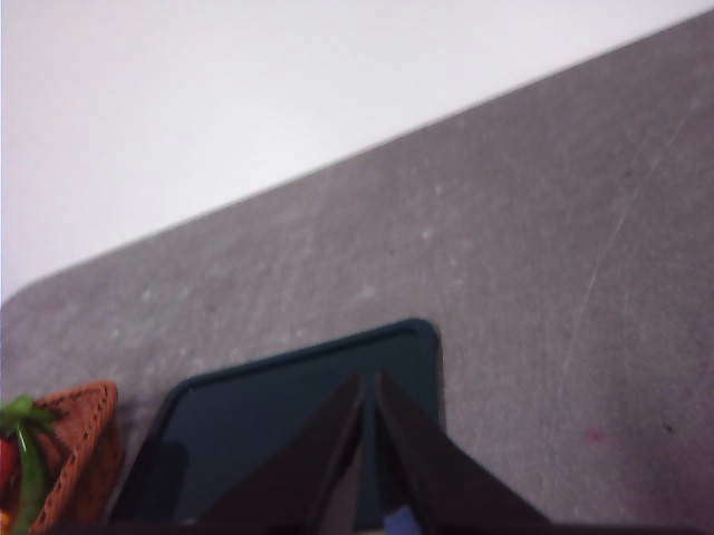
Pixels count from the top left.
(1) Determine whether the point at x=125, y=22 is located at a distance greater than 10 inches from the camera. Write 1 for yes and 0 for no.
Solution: 1
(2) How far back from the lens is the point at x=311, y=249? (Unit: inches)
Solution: 23.3 inches.
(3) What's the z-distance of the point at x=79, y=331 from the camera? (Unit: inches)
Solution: Close to 27.5 inches.
